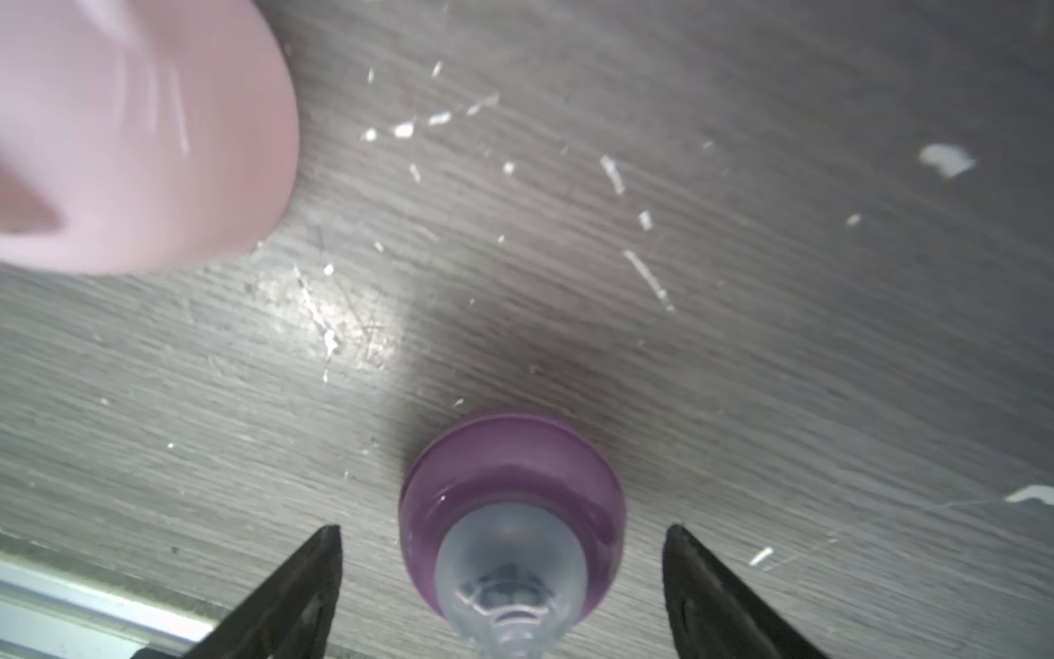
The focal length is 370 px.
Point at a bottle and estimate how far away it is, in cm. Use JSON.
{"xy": [510, 502], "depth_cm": 9.0}
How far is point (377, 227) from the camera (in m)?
0.095
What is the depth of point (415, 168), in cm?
9.0
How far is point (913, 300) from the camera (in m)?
0.095
